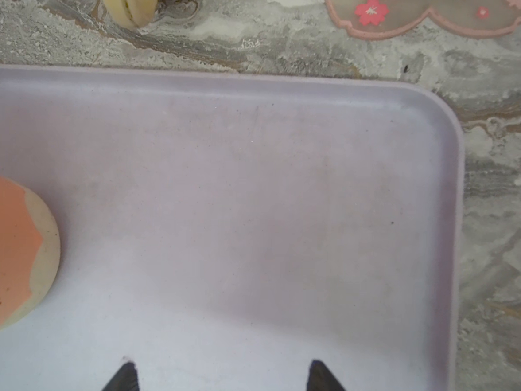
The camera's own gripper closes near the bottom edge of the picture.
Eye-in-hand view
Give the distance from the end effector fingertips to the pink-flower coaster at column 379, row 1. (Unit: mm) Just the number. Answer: 216
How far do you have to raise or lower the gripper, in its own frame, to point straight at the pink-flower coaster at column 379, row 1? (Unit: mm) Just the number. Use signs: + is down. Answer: -113
